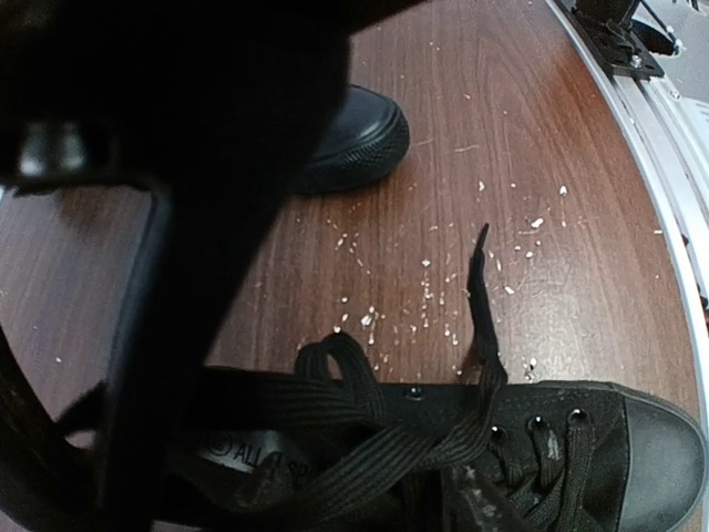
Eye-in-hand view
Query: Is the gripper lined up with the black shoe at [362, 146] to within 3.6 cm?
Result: no
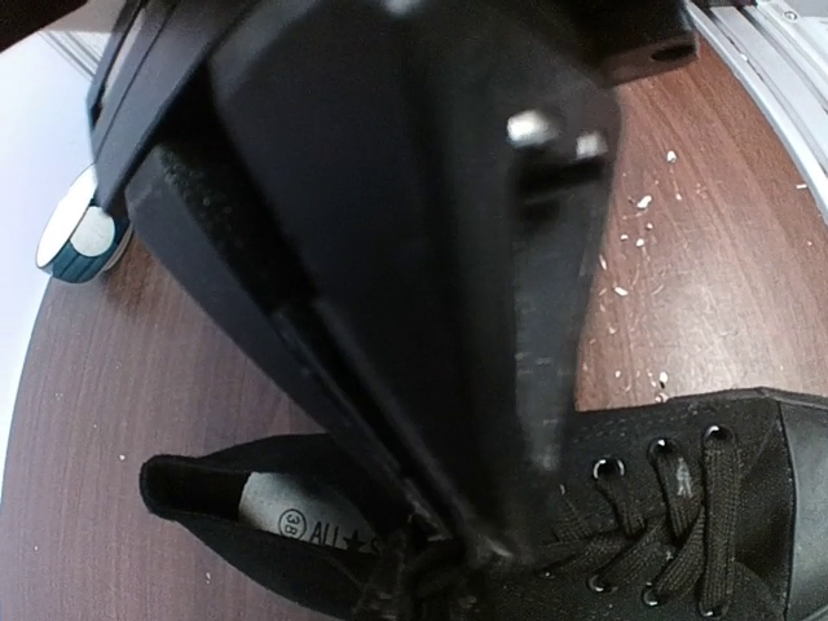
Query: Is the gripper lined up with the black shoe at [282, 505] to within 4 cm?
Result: no
